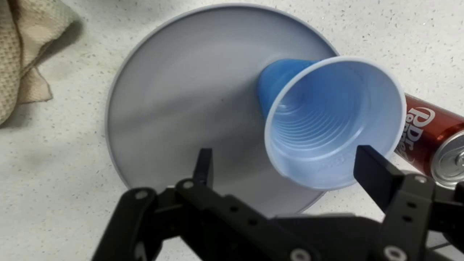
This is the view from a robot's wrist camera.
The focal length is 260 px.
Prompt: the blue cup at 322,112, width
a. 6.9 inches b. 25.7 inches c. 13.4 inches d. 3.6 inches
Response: d.

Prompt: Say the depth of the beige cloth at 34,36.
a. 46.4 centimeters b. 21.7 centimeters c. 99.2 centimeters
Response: b.

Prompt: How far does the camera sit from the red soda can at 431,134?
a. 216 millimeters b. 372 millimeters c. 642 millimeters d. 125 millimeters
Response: a.

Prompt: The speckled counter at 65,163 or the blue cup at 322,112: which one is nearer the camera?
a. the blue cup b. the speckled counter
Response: a.

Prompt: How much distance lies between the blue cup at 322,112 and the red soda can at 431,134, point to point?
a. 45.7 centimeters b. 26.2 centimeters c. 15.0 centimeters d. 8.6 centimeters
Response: d.

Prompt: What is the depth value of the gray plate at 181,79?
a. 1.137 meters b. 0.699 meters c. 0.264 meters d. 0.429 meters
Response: c.

